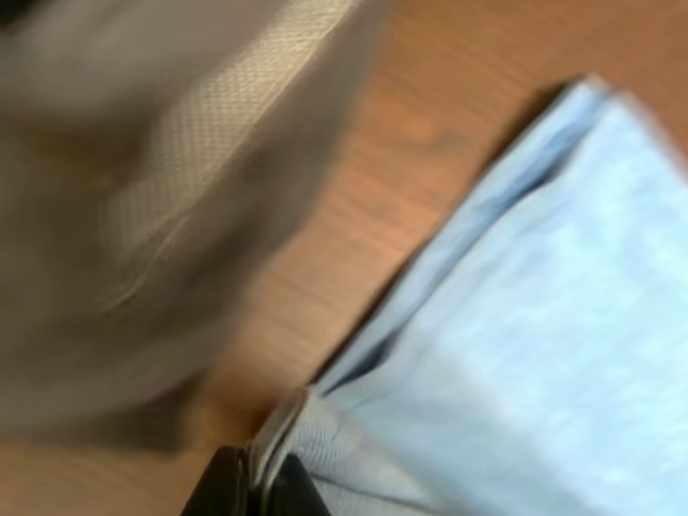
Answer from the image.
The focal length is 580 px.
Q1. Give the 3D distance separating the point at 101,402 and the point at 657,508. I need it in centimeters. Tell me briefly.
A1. About 19.2 cm.

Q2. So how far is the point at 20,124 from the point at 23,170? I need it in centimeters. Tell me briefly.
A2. About 0.9 cm.

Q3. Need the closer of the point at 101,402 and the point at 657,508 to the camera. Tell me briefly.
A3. The point at 101,402.

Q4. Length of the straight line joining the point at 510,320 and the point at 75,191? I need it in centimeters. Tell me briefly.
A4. I'd say 14.8 cm.

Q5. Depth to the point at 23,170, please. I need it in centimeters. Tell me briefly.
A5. It's 10.3 cm away.

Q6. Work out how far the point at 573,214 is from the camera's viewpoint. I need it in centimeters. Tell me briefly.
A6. 20.9 cm, roughly.

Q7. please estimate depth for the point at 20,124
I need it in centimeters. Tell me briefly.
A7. I'd estimate 10.4 cm.

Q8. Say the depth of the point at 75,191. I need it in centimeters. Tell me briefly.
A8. It's about 10.7 cm away.

